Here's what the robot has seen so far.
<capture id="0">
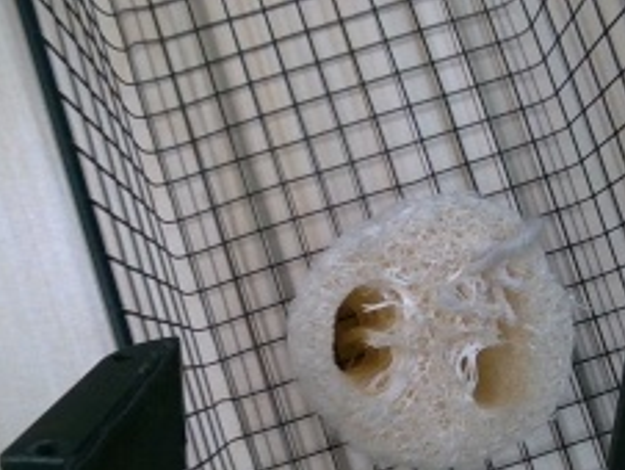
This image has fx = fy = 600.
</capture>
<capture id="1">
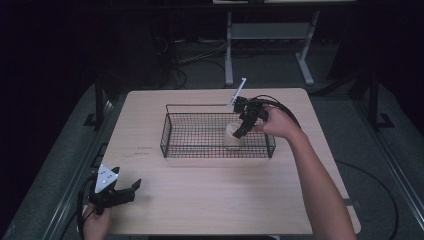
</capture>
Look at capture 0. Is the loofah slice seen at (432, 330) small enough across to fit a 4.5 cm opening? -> No.
